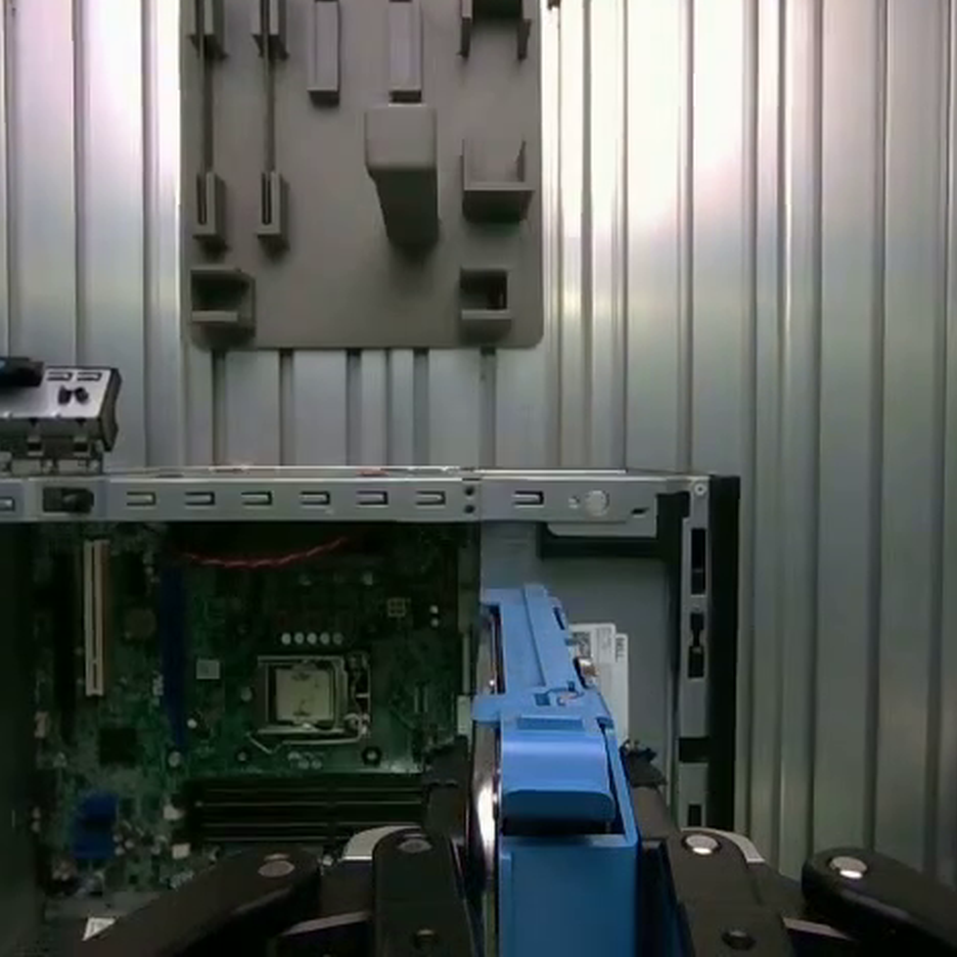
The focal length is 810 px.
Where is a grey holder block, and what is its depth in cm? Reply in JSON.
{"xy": [397, 129], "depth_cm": 33.4}
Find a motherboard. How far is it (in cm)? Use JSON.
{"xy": [252, 681], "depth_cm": 46.2}
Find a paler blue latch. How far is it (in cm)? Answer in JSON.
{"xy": [565, 845], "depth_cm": 11.9}
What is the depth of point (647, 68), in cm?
48.3
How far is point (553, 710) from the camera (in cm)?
14.4
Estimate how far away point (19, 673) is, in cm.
44.3
